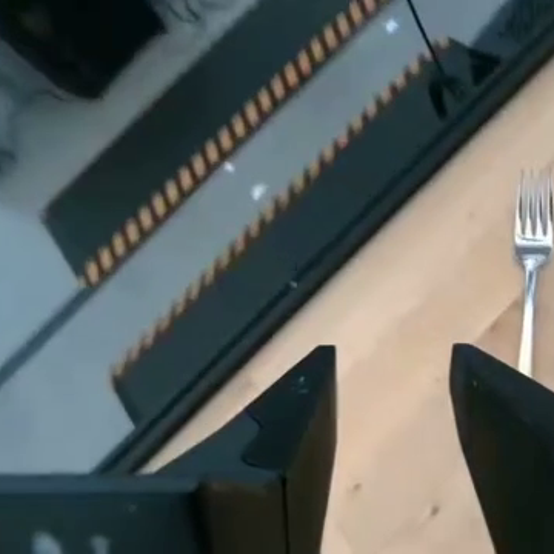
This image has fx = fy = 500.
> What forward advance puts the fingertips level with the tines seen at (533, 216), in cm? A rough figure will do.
25
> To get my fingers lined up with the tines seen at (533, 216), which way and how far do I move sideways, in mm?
right 117
